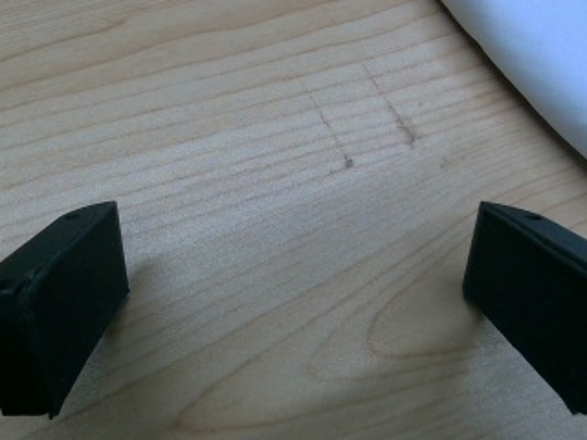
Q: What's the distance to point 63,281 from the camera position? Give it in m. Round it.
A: around 0.07 m
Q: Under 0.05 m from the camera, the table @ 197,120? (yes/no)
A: no
